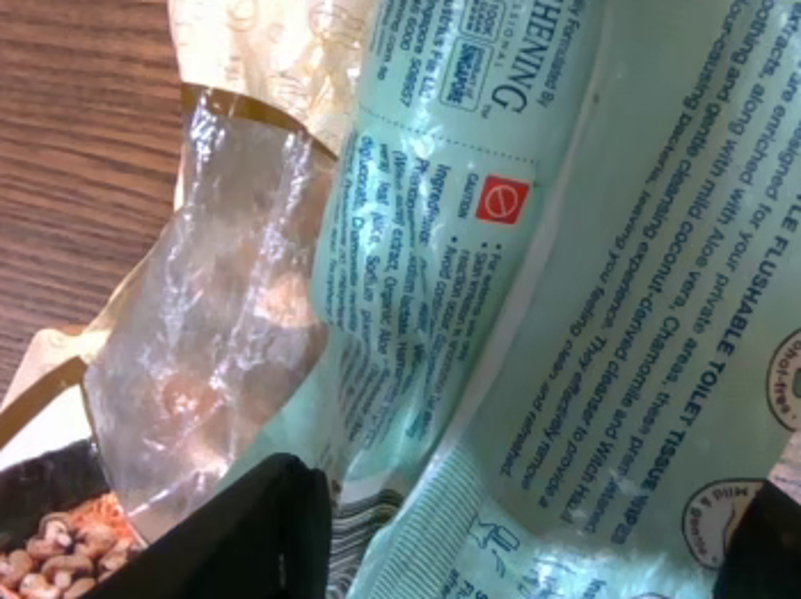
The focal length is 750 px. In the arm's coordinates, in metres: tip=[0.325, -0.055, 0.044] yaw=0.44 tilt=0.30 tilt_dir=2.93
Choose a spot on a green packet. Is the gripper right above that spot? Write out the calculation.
Green packet: at (703, 85)
Going straight down, the gripper lands at: (503, 497)
Offset right in the picture: about 0.020 m
Offset up in the picture: about 0.052 m
Picture right, in the arm's axes = (cos(yaw), sin(yaw)) = (cos(0.44), sin(0.44)) = (0.905, 0.426)
Picture up, in the arm's axes = (-sin(yaw), cos(yaw)) = (-0.426, 0.905)
Move = offset right * picture right + offset up * picture up = 0.020 * (0.905, 0.426) + 0.052 * (-0.426, 0.905) = (-0.004, 0.056) m
Target = tip + move = (0.325, -0.055) + (-0.004, 0.056) = (0.321, 0.001) m
Distance to move = sqrt((-0.004)^2 + 0.056^2) = 0.056 m
Lined up (within 0.02 m)? 0.056 >= 0.02, so no
